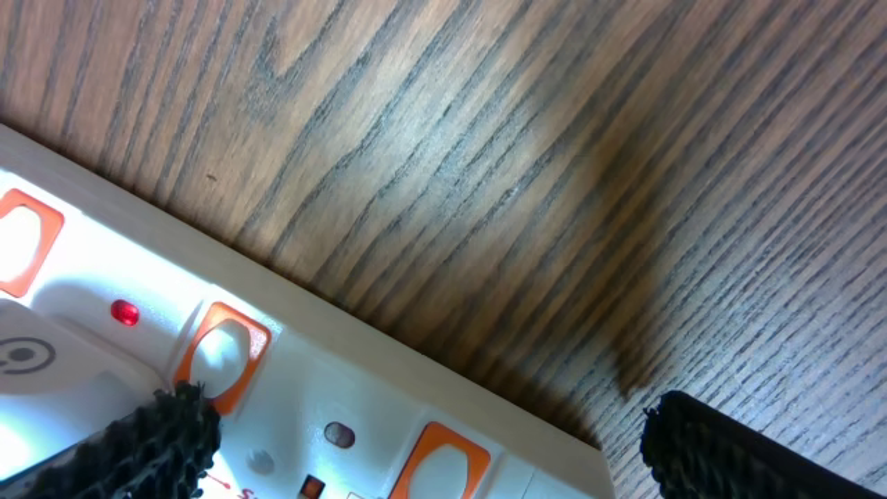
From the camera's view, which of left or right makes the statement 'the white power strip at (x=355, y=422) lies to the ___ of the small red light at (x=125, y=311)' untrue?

left

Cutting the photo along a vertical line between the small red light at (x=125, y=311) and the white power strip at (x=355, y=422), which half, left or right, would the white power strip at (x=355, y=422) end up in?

right

